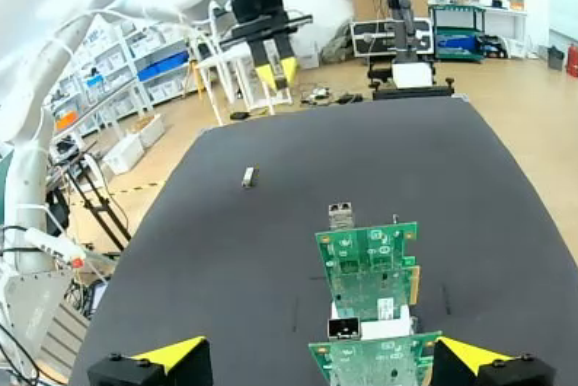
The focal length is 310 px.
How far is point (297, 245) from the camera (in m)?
0.399
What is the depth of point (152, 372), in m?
0.064
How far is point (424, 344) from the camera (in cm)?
14.8
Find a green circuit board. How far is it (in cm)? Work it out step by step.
Location: (373, 280)
Edges: (326, 278), (419, 268)
Size in pixels = sqrt((419 - 326)^2 + (278 - 268)^2) = 94 px
True size ≈ 6.9 cm
Distance from the camera = focal length * true size / size in pixels = 310 * 6.9 / 94 = 22.8 cm
